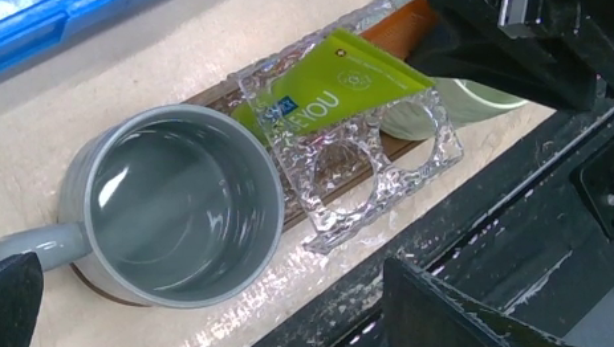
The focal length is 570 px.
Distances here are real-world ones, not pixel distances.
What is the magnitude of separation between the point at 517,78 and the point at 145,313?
0.806ft

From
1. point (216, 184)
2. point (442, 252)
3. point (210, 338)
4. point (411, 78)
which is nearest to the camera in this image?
point (411, 78)

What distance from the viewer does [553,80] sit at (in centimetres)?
20.4

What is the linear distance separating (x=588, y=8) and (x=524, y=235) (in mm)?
358

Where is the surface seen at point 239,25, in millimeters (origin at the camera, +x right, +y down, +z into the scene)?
(-47, -101, 388)

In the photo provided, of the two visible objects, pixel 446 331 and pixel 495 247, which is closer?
pixel 446 331

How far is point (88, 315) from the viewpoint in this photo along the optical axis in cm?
32.8

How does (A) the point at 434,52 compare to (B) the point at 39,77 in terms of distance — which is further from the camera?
(B) the point at 39,77

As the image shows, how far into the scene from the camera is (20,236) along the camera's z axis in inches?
8.92

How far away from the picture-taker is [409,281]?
0.128 meters

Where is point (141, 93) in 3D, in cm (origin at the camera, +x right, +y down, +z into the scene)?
(-10.6, -5.1, 35.3)

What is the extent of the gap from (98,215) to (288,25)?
19.3 centimetres

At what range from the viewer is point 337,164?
29.0 cm

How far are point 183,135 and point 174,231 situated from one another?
0.065 m

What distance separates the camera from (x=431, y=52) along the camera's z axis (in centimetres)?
24.3

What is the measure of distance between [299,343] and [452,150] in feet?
0.554

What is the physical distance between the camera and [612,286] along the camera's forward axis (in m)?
0.514

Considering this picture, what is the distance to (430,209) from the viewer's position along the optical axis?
44.9 centimetres

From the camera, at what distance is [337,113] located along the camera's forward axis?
0.260 metres

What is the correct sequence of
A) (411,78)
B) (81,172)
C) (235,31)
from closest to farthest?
(411,78) → (81,172) → (235,31)

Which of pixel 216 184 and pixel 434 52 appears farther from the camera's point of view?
pixel 216 184

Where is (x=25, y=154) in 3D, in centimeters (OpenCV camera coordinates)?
(-16.6, -1.1, 31.9)

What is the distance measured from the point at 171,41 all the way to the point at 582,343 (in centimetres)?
40.4
